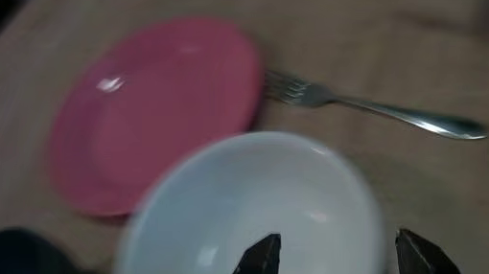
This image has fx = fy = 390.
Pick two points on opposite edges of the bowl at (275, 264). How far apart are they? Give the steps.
Physical size ≈ 15.7 cm
Endpoints: (118, 254), (383, 272)
Size in the image = √((383 − 118)² + (272 − 254)²) = 266 px
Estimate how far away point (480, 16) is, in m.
0.31
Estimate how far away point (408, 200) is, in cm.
25.3
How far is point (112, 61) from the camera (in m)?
0.38
